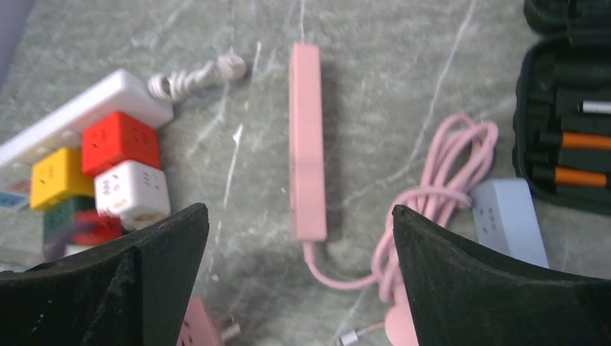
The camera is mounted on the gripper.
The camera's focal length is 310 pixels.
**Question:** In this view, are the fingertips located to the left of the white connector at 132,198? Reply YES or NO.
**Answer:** NO

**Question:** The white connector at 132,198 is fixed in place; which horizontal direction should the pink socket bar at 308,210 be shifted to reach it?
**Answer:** left

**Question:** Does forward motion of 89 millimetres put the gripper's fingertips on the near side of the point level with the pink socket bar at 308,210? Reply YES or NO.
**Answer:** NO

